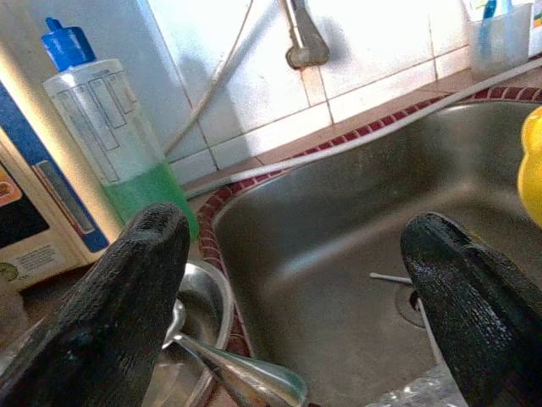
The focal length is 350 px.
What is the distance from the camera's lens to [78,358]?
2.12 inches

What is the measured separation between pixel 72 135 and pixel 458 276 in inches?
11.21

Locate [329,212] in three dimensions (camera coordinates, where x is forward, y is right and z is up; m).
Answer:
(0.464, 0.075, -0.012)

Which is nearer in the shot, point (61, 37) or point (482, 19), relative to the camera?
point (61, 37)

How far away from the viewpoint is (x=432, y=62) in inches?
20.94

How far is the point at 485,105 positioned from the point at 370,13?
0.662ft

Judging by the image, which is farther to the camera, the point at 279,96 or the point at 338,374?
the point at 279,96

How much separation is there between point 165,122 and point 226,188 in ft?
0.41

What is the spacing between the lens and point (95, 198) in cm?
28.7

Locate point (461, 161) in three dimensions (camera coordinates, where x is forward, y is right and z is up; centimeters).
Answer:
(47.4, 26.2, 5.9)

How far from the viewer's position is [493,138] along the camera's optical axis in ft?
1.44

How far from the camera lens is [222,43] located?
43.7 centimetres

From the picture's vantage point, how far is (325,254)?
0.47 meters

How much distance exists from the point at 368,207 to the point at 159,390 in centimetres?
36.7

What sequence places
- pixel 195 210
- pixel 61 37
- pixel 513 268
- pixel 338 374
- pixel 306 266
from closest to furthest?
1. pixel 513 268
2. pixel 61 37
3. pixel 338 374
4. pixel 195 210
5. pixel 306 266

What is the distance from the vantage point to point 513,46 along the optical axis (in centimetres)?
43.8

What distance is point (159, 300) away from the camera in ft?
0.26

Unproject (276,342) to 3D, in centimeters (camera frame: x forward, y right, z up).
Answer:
(36.8, 0.3, -14.9)

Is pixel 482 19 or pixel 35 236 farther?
pixel 482 19

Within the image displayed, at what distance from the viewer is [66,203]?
0.924 ft

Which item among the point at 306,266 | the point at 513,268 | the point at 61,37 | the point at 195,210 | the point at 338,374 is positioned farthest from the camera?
the point at 306,266

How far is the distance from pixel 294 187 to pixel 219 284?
0.25 metres

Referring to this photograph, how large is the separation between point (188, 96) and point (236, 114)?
68 mm
